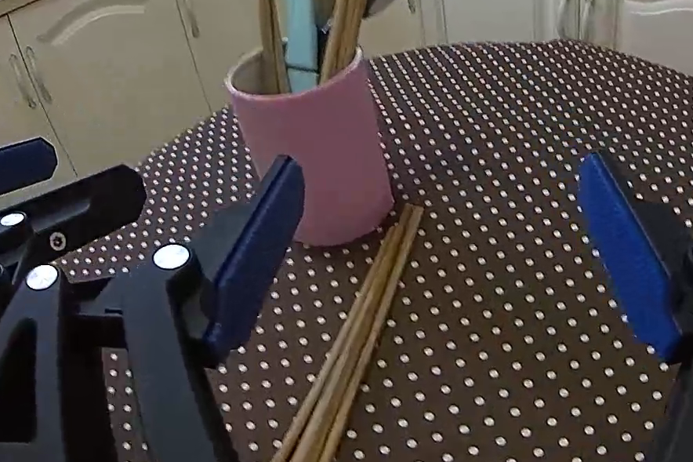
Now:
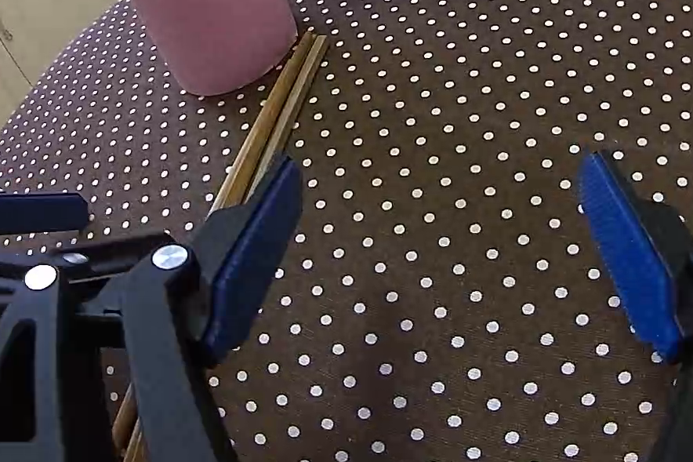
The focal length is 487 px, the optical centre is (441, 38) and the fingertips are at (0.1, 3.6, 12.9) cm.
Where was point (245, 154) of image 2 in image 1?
[363, 309]
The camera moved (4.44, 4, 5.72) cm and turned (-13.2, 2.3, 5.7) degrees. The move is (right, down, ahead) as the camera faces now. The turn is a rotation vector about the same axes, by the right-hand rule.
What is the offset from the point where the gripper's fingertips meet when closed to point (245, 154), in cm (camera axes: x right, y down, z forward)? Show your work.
In image 1: (363, 309)
Lens distortion: significant, but it mostly cancels in the depth
Corrected for the turn = (363, 309) rotated by (13.2, -2.3, -5.7) degrees = (371, 184)
Disparity in x = 371 − 245 = 126 px
Pixels from centre = 371 − 441 = -70 px
Depth = (focal length × move right − pixels from centre × move ahead) ÷ disparity = (487 × 4.44 − (-70) × 5.72) ÷ 126 = (2162.28 − (-400.4)) ÷ 126 = 2562.68 ÷ 126 = 20.3 cm
Right of the camera ≈ -8.8 cm
Down from the camera ≈ 5.3 cm
Offset = (right, down, depth) − fingertips = (-8.8, 5.3, 20.3) − (0.1, 3.6, 12.9) = (-8.9, 1.7, 7.4) cm
Between the fingers? no
